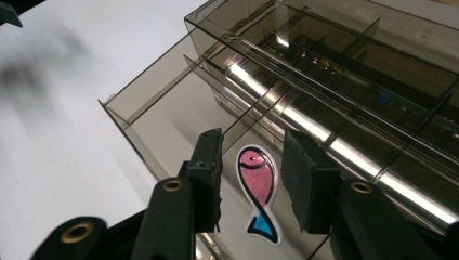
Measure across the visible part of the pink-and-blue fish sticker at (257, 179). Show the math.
Actual size: about 5.1 cm
Edges: (252, 144), (268, 240)
Apparent size = sqrt((268 - 252)^2 + (240 - 144)^2) = 97 px
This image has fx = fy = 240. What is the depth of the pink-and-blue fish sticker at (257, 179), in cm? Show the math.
Distance from the camera = focal length * actual size / apparent size = 240 * 5.1 / 97 = 12.6 cm
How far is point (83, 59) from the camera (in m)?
0.349
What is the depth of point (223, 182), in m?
0.210
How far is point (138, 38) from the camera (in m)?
0.345
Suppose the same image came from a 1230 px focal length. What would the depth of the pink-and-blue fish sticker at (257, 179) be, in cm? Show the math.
Distance from the camera = focal length * actual size / apparent size = 1230 * 5.1 / 97 = 64.7 cm
